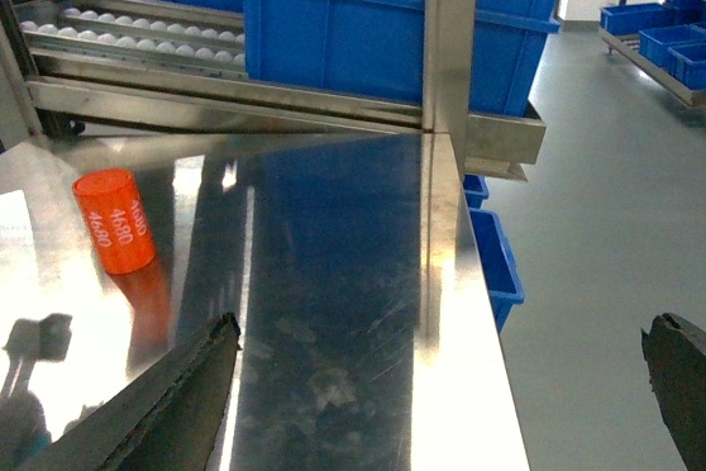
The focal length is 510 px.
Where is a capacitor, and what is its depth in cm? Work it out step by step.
Location: (115, 222)
Opposite edges: (97, 170), (136, 270)
Apparent size = sqrt((136 - 97)**2 + (270 - 170)**2) = 107 px
Actual size ~ 9.3 cm
Depth = focal length * actual size / apparent size = 510 * 9.3 / 107 = 44.3 cm
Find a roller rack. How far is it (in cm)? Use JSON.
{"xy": [170, 25], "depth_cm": 110.3}
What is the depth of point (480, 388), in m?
0.340
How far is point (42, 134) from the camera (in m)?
0.743
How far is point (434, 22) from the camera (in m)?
0.658
